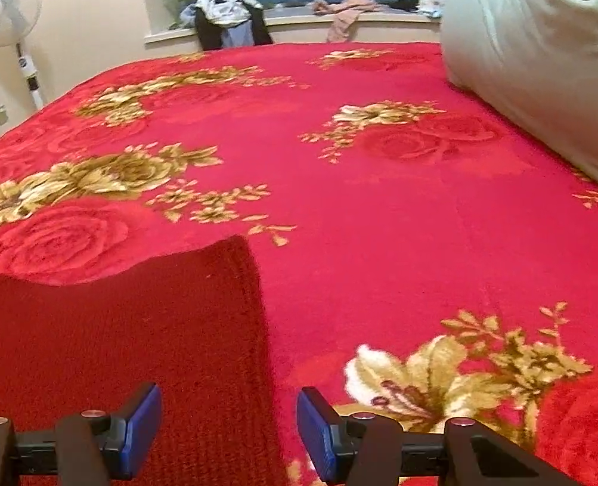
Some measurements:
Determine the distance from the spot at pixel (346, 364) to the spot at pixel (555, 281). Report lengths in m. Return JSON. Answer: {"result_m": 0.230}
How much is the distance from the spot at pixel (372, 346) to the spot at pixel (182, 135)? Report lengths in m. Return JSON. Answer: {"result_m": 0.551}
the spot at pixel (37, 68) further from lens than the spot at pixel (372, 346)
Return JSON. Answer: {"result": true}
